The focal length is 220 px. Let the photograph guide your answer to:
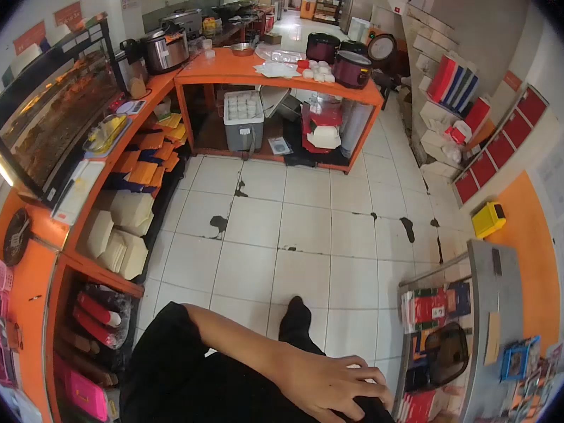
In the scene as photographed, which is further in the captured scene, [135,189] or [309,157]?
[309,157]

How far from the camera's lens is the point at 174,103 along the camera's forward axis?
1410 mm

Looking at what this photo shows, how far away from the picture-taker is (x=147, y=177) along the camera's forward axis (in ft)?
4.098

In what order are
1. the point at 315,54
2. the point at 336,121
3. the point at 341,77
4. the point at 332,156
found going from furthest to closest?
the point at 332,156 > the point at 336,121 > the point at 315,54 > the point at 341,77

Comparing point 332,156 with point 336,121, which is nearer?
point 336,121

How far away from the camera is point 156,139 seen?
136.8 cm

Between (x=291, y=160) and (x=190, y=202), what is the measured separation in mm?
976

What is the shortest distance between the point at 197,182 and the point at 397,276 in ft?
6.183

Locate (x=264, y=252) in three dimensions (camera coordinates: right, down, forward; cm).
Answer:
(-12.9, 29.7, 155.8)

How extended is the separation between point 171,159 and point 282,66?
44.28 inches

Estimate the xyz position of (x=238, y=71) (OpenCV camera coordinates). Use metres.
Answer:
(-0.294, -0.977, 1.252)

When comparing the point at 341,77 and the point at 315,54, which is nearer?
the point at 341,77

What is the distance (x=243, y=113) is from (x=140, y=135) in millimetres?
960

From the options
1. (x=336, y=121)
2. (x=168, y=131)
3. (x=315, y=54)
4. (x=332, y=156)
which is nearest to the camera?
(x=315, y=54)

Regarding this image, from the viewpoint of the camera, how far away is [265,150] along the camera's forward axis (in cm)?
196.1

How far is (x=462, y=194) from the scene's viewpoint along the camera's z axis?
2071 millimetres

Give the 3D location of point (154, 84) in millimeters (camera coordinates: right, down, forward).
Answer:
(-885, -896, 1128)

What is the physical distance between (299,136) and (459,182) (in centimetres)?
224.5

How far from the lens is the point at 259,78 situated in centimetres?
125.0

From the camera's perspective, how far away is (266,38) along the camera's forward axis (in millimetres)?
3584

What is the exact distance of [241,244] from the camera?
62.32 inches

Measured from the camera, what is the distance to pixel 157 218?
58.23 inches

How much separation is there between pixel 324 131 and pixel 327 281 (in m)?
1.204
